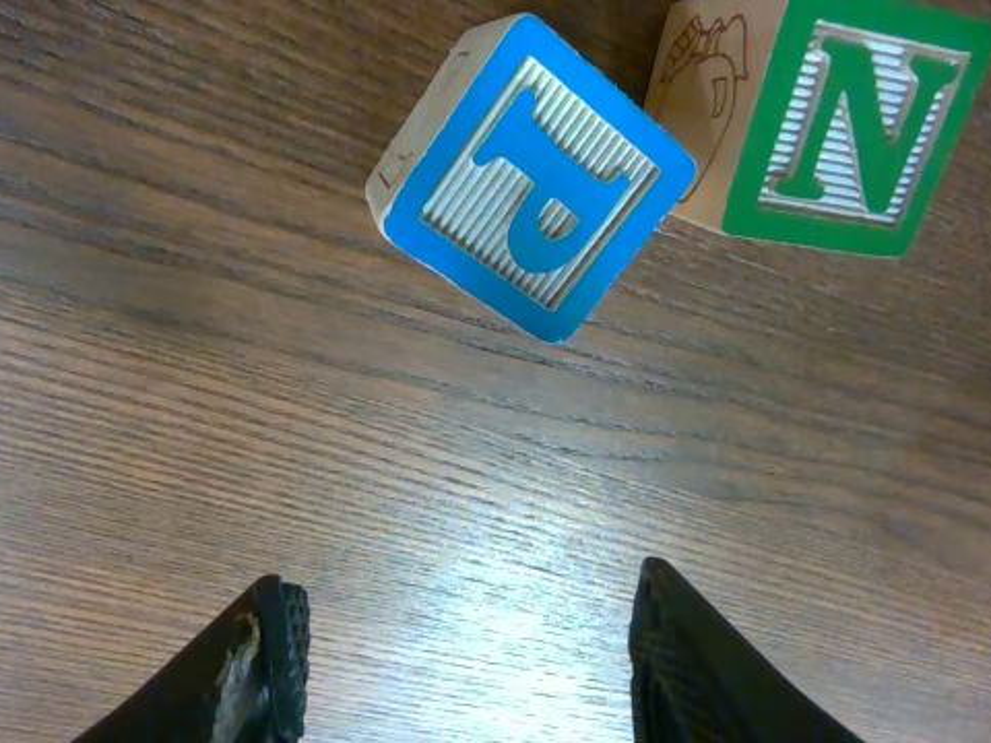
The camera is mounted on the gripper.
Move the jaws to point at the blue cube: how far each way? 11 mm to the right and 57 mm up.
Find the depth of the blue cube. About 81 mm.
